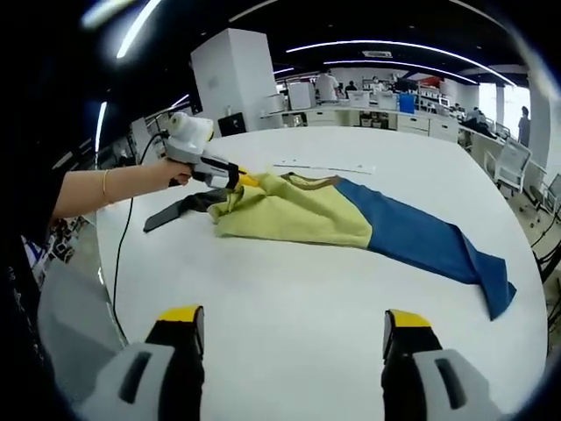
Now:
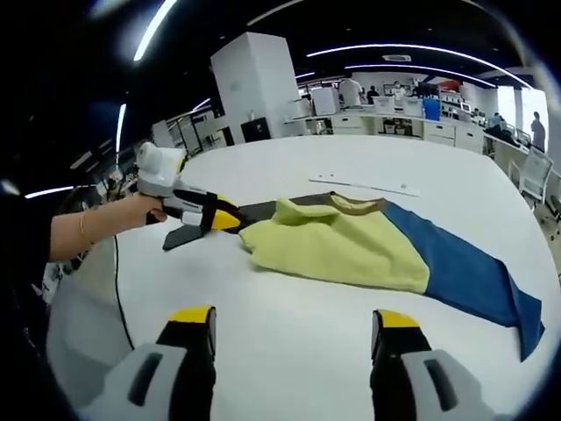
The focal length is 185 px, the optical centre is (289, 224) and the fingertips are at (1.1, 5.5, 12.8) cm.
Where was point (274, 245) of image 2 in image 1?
[237, 216]
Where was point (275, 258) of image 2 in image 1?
[238, 227]
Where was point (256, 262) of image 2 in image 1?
[222, 231]
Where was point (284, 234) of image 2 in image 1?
[246, 208]
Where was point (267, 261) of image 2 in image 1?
[231, 230]
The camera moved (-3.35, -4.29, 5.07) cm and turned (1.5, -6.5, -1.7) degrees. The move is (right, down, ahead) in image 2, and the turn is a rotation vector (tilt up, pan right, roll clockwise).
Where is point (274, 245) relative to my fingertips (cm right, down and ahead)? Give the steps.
In image 1: (237, 216)
Lens distortion: small
With the camera's turn undone = (237, 216) rotated by (-1.5, 6.5, 1.7) degrees = (259, 220)
Disparity in y = 220 - 245 = -25 px
Pixels from centre = 220 - 224 = -4 px
Depth = (focal length × move down - pixels from centre × move ahead) / disparity = (185 × (-4.29) - (-4) × 5.07) / (-25) = (-793.65 - (-20.28)) / (-25) = -773.37 / (-25) = 30.9 cm
Right of the camera = (x - centre x) × depth / focal length = (274 - 289) × 30.9 / 185 = -2.5 cm
Down from the camera = (y - centre y) × depth / focal length = (245 - 224) × 30.9 / 185 = 3.5 cm
Offset = (right, down, depth) - fingertips = (-2.5, 3.5, 30.9) - (1.1, 5.5, 12.8) = (-3.6, -2.0, 18.1) cm
Between the fingers? no
